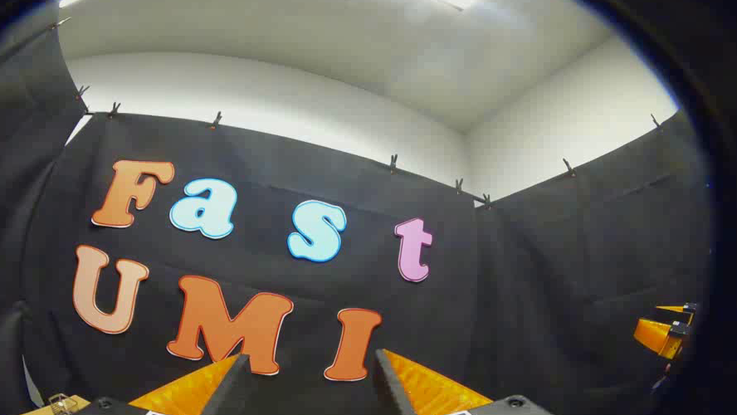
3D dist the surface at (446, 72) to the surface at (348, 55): 780 mm.
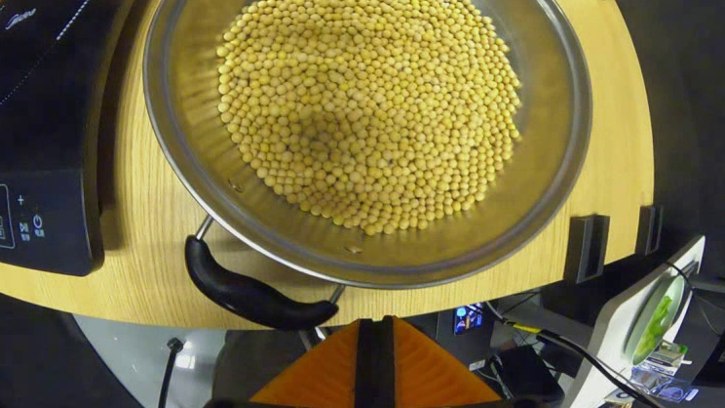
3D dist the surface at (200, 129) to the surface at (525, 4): 238 mm.
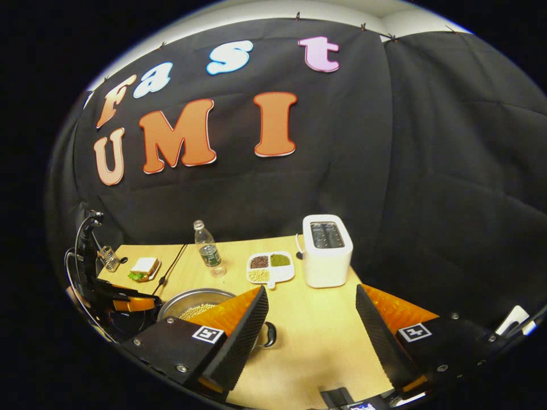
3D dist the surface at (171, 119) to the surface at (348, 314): 916 mm.
